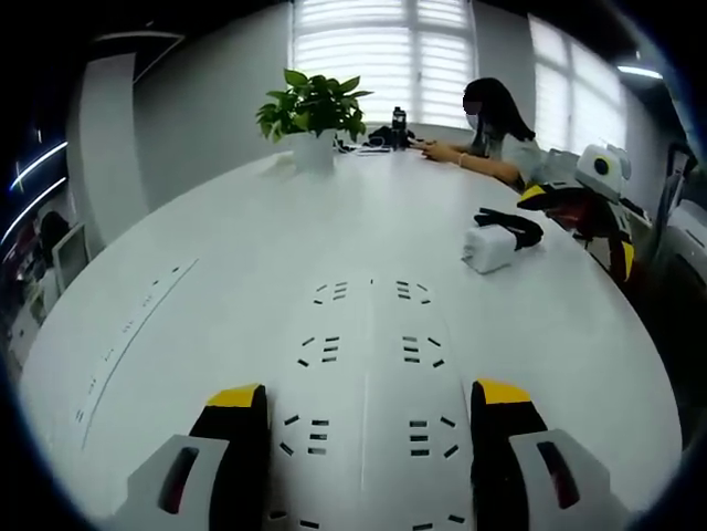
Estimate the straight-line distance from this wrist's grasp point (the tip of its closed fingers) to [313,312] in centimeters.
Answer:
4.0

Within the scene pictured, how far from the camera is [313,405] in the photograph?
8.0 centimetres

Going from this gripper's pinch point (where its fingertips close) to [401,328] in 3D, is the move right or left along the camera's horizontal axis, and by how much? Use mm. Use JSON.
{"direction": "right", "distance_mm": 21}

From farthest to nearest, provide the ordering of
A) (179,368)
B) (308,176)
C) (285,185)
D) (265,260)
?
(308,176) → (285,185) → (265,260) → (179,368)

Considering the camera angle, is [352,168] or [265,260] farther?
[352,168]

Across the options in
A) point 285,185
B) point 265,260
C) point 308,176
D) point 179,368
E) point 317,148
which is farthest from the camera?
point 317,148

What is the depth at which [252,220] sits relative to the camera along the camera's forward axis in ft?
1.09

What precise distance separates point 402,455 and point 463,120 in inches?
94.83

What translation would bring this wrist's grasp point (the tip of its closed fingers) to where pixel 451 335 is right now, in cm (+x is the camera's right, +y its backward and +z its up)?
(6.3, -2.6, 1.1)

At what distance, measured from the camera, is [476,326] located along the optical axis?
6.11 inches

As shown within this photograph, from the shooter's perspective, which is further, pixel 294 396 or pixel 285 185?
pixel 285 185

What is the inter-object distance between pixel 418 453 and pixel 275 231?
29.4 cm

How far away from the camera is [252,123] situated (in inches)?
68.22

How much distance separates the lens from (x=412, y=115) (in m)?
1.73

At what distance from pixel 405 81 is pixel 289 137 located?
1.68 m

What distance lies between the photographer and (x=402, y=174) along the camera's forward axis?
0.54 meters

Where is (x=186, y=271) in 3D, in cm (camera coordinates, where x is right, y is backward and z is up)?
(-21.9, -22.9, 0.8)

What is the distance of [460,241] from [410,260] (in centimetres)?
7.8

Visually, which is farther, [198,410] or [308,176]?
[308,176]

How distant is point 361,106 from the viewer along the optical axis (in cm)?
171.7

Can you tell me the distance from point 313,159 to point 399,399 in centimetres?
74.1

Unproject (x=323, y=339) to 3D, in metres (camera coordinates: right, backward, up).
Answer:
(-0.019, -0.107, -0.029)

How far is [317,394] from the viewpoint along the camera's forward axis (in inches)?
3.29

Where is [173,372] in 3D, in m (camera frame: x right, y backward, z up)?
(-0.142, -0.122, -0.070)

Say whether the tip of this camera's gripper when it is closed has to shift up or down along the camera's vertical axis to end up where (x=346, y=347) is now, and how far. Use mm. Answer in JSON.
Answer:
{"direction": "up", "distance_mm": 20}

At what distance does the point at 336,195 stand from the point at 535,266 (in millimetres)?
337

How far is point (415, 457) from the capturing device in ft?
0.20
